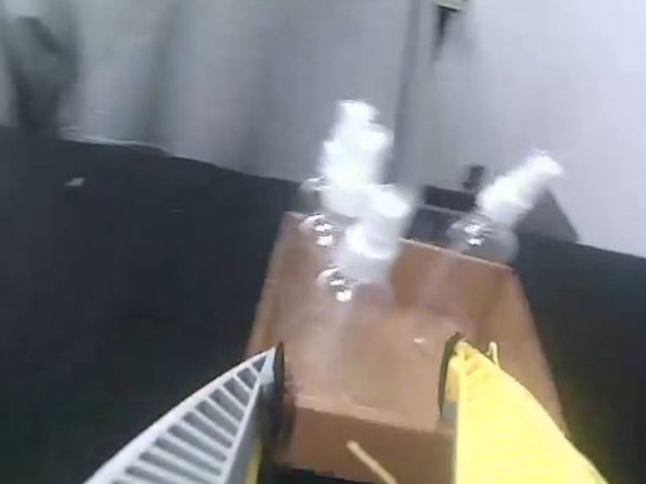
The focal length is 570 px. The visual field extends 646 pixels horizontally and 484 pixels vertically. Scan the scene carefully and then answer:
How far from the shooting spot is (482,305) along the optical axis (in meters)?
0.393

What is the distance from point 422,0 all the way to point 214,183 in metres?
0.282

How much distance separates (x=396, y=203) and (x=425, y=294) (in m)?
0.160

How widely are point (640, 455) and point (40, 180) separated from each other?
471 millimetres

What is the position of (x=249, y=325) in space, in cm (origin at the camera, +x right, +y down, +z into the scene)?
(-4.8, 5.5, 37.6)

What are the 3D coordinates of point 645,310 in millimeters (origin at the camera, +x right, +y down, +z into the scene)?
(273, 58, 475)

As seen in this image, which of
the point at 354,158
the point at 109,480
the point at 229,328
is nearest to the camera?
the point at 109,480

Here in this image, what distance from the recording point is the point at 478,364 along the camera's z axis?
115 mm

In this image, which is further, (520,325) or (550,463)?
(520,325)

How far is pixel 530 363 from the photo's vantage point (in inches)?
13.54

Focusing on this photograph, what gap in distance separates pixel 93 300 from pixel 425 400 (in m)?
0.217

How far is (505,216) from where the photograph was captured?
0.350 metres

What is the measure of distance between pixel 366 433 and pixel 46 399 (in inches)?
6.56

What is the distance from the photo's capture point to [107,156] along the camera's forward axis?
0.508 meters

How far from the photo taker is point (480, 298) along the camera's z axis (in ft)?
1.290

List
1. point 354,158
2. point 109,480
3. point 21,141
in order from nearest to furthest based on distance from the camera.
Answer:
point 109,480, point 354,158, point 21,141

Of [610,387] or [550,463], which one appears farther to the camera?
[610,387]

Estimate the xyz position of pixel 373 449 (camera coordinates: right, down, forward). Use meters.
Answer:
(0.026, 0.105, 0.286)

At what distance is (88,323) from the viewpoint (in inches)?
13.75

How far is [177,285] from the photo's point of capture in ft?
1.285

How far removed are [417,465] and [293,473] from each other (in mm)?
64

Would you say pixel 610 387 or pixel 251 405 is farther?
pixel 610 387

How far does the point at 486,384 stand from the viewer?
10.8 centimetres
